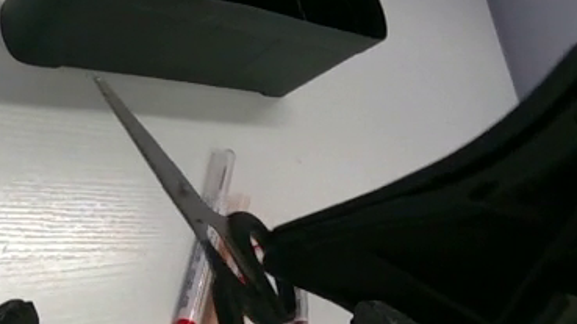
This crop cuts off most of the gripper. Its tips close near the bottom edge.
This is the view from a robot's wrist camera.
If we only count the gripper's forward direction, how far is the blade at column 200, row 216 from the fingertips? 35 millimetres
